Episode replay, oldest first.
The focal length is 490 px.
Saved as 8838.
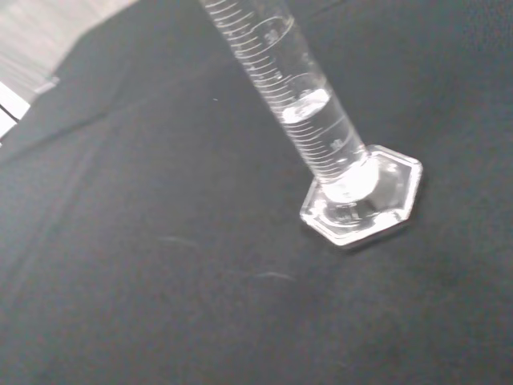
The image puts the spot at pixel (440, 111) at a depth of 26.4 cm.
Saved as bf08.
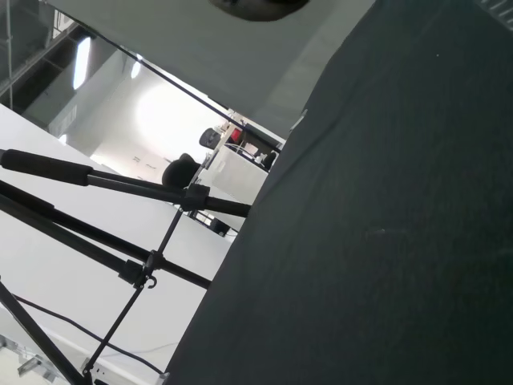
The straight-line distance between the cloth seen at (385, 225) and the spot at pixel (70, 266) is 185.4 cm.
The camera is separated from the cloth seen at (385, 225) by 24.4 cm.
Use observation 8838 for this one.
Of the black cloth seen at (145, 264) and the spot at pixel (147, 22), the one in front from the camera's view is the black cloth seen at (145, 264).
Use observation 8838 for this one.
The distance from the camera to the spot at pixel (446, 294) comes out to 19.4 cm.
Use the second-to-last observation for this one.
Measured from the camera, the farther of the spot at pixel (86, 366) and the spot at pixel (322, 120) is the spot at pixel (86, 366).
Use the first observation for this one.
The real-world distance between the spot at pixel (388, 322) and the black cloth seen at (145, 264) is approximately 16.7 cm.
